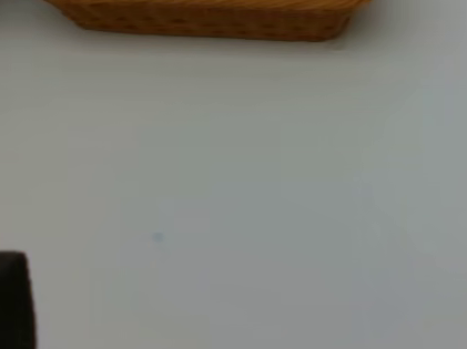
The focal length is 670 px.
(1) How far away from the fingertips is the tan basket at pixel (204, 13), in inches? Tell me briefly.
Solution: The gap is 16.9 inches.
